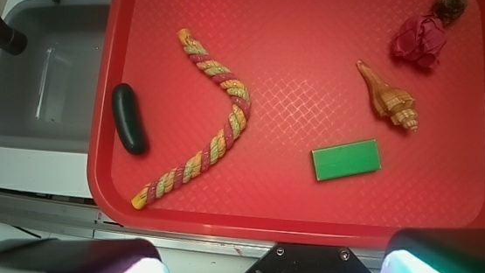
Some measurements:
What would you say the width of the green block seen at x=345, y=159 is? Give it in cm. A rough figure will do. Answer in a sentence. From the image, the width of the green block seen at x=345, y=159 is estimated at 3 cm.
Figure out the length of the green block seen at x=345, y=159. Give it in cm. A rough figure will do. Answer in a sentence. Taking its longest dimension, the green block seen at x=345, y=159 measures about 6 cm.
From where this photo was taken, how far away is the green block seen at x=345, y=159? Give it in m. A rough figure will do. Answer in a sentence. The z-distance from the camera to the green block seen at x=345, y=159 is 0.27 m.
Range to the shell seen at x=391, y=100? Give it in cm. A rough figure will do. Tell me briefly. The depth of the shell seen at x=391, y=100 is 26 cm.
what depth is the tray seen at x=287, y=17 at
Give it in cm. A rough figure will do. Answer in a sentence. The range from the camera to the tray seen at x=287, y=17 is 29 cm.
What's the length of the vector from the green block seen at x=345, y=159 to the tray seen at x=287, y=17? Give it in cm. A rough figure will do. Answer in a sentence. The distance of the green block seen at x=345, y=159 from the tray seen at x=287, y=17 is about 16 cm.
